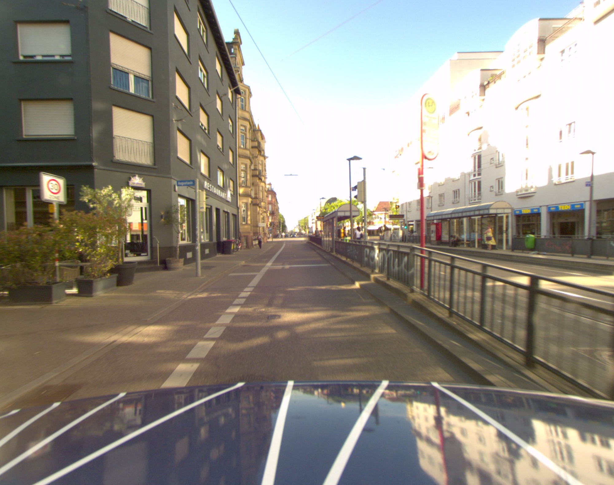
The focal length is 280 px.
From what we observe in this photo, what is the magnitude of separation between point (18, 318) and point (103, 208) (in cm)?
345

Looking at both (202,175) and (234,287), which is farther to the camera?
(202,175)

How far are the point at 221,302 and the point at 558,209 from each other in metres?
26.5

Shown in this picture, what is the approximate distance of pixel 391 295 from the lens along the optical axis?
6.52m

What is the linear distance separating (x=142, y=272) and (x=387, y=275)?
7.53m

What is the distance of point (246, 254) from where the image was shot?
21595 mm

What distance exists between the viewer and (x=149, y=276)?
1045 cm

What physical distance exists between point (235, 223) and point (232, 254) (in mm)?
6299

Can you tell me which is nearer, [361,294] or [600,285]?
[361,294]

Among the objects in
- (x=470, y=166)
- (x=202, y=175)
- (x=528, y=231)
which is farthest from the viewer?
(x=470, y=166)

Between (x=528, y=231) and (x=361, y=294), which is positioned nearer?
(x=361, y=294)

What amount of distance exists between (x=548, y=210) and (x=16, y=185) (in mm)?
32453

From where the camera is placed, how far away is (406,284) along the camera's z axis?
6090 mm

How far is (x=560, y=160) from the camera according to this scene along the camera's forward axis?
2211cm

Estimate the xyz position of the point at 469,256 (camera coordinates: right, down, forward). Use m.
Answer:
(9.61, 0.87, 17.40)

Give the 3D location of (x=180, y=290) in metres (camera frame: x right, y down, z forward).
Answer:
(-3.92, 1.46, 8.37)

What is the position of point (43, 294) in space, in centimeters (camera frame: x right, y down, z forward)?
(-579, 113, 578)

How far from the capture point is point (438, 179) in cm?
3945

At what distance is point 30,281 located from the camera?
5.74 meters

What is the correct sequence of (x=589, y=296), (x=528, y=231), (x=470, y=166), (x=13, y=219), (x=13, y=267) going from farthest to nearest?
(x=470, y=166), (x=528, y=231), (x=13, y=219), (x=589, y=296), (x=13, y=267)

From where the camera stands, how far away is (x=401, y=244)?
94.2ft

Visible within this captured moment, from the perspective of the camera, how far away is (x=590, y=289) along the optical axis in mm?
8242

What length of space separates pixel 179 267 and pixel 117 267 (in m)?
3.26
